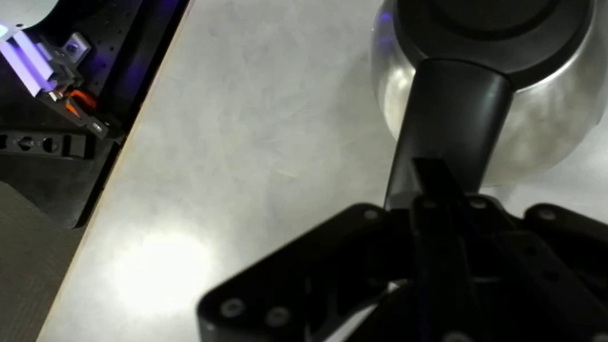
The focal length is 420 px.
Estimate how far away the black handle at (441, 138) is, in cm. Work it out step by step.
True span ~ 4.0 cm
Opposite edges: (401, 128), (491, 152)
Span in the image = sqrt((491 - 401)**2 + (152 - 128)**2) = 93 px
Depth = focal length * true span / span in the image = 420 * 4.0 / 93 = 18.1 cm
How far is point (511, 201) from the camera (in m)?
0.379
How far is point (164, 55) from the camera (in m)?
0.546
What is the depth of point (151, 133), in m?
0.496
